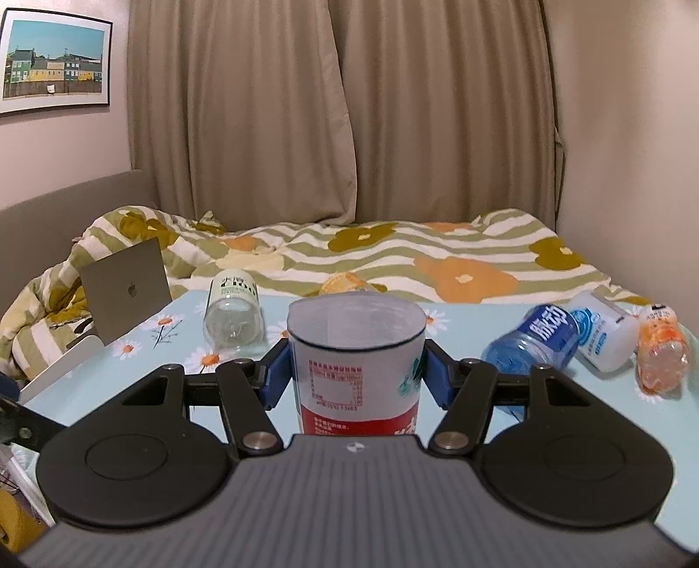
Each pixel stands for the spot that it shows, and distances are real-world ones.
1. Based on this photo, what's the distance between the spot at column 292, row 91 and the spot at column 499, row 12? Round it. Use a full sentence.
The 3D distance between the spot at column 292, row 91 and the spot at column 499, row 12 comes to 105 cm.
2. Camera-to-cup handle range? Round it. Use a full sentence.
I don't see the cup handle anywhere in the frame.
